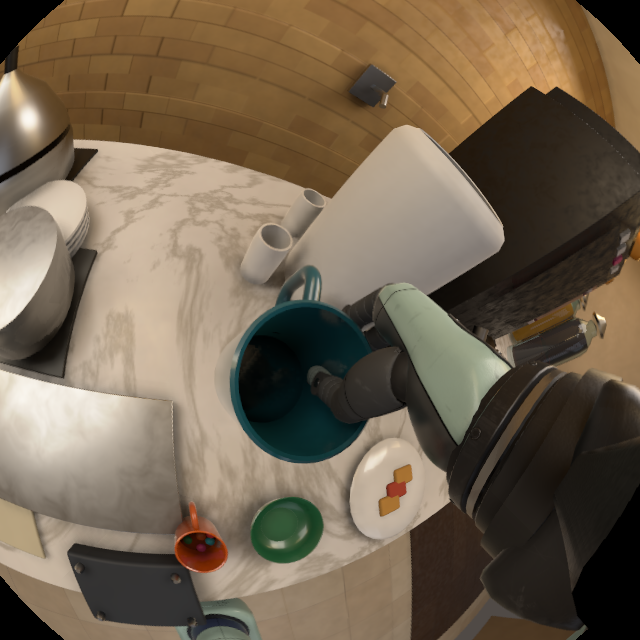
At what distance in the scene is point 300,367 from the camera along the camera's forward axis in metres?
0.216

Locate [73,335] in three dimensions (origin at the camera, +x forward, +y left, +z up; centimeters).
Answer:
(29.2, 45.5, -2.9)

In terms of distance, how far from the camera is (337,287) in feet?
1.558

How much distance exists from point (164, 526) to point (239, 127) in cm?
171.5

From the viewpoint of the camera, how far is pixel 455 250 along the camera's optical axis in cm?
32.9

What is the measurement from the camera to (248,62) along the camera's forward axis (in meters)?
0.722

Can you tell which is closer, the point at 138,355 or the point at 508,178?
the point at 138,355

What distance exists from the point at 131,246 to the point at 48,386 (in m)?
0.340

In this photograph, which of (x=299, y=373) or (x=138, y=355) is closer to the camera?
(x=299, y=373)

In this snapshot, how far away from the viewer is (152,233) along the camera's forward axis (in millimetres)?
456

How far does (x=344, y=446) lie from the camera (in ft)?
0.398

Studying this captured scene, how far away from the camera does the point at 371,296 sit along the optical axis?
0.492 feet

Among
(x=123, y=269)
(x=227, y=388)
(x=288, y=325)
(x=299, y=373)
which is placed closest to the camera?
(x=227, y=388)

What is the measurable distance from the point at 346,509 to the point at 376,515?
2.99 inches

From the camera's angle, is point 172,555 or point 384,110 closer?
point 172,555

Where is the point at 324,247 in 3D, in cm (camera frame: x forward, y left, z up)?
(45.7, -0.9, 13.8)

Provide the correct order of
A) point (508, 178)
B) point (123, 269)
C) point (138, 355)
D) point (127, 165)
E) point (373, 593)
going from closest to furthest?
point (138, 355)
point (123, 269)
point (127, 165)
point (508, 178)
point (373, 593)

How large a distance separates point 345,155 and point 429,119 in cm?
62.7

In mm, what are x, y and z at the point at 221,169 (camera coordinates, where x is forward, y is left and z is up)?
(651, 319, 487)

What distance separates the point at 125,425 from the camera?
0.284 m

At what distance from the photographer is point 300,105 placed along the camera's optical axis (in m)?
1.020

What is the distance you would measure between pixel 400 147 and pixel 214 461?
0.598 meters

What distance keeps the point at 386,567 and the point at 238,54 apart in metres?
3.433
